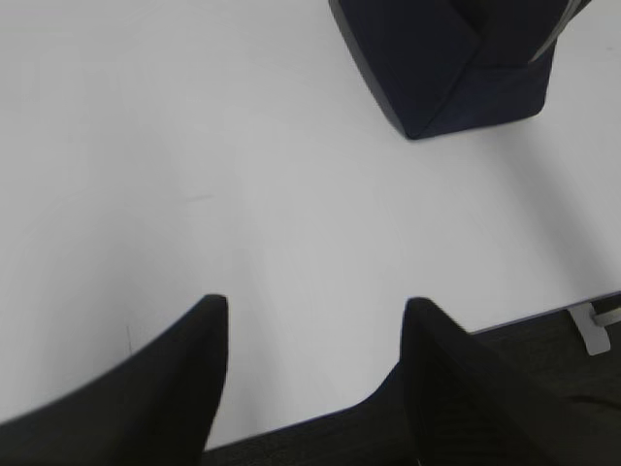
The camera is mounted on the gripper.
### Which is closer: the spot at 613,365, the spot at 307,301?
the spot at 307,301

### Tell me the distance from the viewpoint to the spot at 556,383.
The spot at 556,383 sits about 1.015 metres away.

### So how far is the spot at 291,285 from the spot at 556,383?
Best guess: 0.904 metres.

### Say the depth of the spot at 290,414.
I'd say 0.307 metres.

### The spot at 613,365 and the spot at 346,53: distance?
It's about 0.973 metres.

